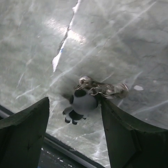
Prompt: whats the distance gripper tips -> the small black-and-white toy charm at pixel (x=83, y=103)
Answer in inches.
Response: approximately 0.5 in

